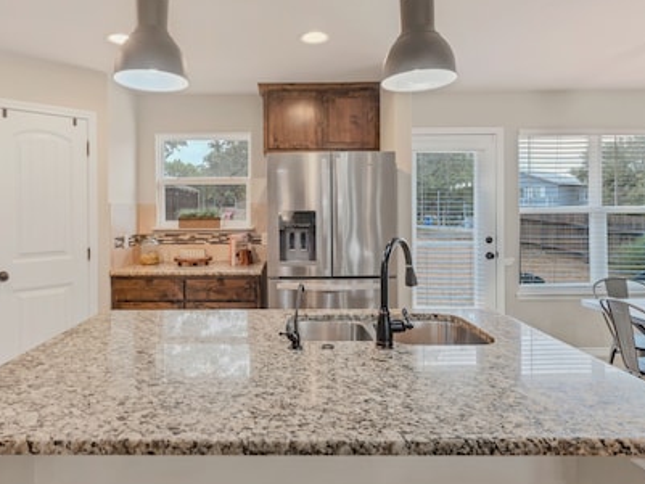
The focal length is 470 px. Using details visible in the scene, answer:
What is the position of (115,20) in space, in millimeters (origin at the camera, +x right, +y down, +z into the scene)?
(-1179, -1258, 2559)

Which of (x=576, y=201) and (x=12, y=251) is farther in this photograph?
(x=576, y=201)

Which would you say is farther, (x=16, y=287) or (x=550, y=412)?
(x=16, y=287)

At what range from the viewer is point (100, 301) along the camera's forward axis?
345cm

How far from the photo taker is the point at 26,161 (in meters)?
3.05

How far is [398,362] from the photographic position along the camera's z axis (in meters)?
1.38

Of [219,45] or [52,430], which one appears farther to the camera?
[219,45]

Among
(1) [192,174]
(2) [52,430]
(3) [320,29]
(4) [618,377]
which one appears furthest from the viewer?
(1) [192,174]

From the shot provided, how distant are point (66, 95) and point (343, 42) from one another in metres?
1.99

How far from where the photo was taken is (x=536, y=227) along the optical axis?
4.50m

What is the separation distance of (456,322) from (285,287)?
1755 millimetres

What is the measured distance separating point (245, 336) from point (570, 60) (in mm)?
3235

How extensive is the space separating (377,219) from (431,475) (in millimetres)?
2500

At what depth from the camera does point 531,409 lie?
1060mm

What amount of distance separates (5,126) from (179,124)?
4.97 feet

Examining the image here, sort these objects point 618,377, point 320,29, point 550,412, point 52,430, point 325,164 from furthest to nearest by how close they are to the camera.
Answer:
1. point 325,164
2. point 320,29
3. point 618,377
4. point 550,412
5. point 52,430

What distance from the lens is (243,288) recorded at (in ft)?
11.9

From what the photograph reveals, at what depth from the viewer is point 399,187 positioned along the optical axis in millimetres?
3940

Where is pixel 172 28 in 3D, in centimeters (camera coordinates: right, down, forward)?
(-89, -127, 270)

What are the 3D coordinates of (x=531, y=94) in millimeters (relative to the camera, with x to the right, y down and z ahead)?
(1863, -1337, 4410)

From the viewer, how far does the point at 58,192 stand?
10.5ft

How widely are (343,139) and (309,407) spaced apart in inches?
123

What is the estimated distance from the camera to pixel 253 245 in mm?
4309
